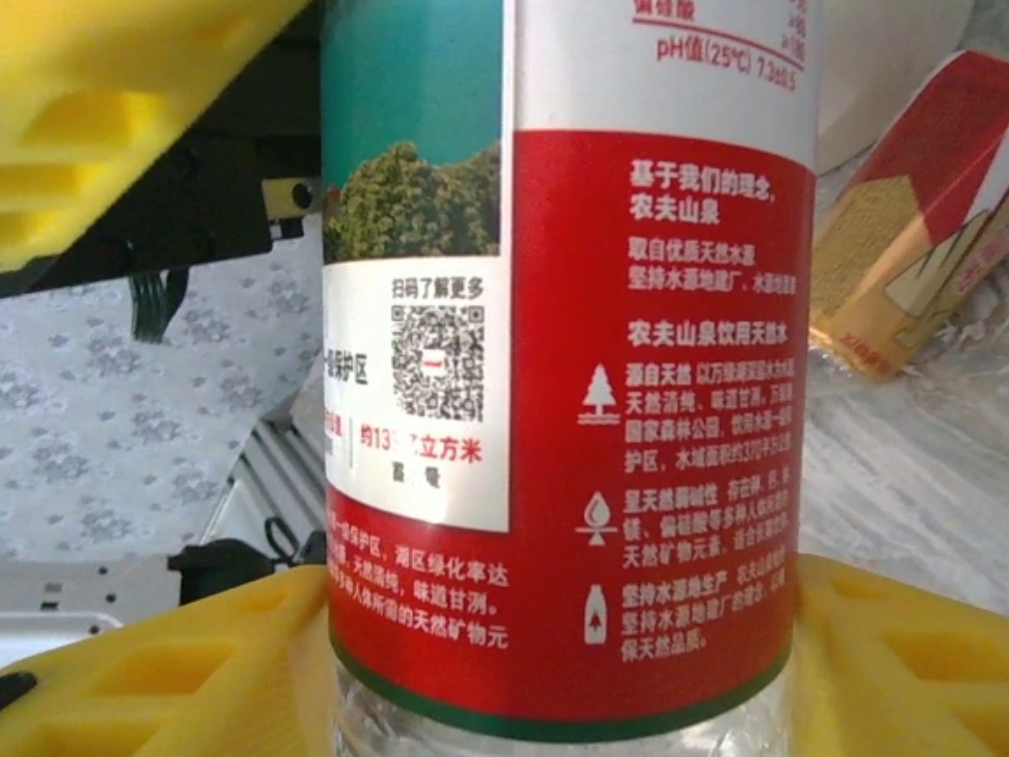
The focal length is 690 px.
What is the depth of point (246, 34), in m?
0.061
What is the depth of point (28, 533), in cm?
65.9
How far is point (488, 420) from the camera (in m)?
0.061
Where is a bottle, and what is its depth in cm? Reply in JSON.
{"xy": [571, 97], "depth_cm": 5.9}
